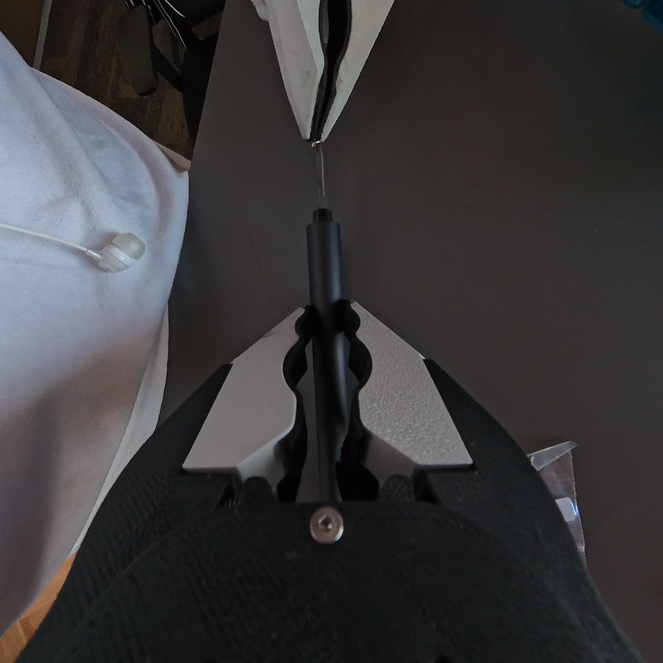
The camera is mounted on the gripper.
**Tell me the distance from the camera to the surface at (101,476). In centimetres, please.**
Around 14.2 cm

**Which of the screw at pixel (315,144) and the surface at (247,397) is at the front, depth-wise?**
The surface at (247,397)

**I'd like the distance from the camera to the white earbud at pixel (119,251). In centimetres, please.**
Around 12.8 cm

**Length of the straight line joining the surface at (66,65) and the slim black screwdriver at pixel (325,287)? In centimetres, please.**
Around 251.8 cm

**Which is the more faraway one, the surface at (118,28) or the surface at (12,260)?**
The surface at (118,28)

**What's the range from the camera to the slim black screwdriver at pixel (325,287)? In centimetres, please.**
Around 13.1 cm

**distance camera the surface at (9,262)
In centimetres, please.**
Around 11.6 cm

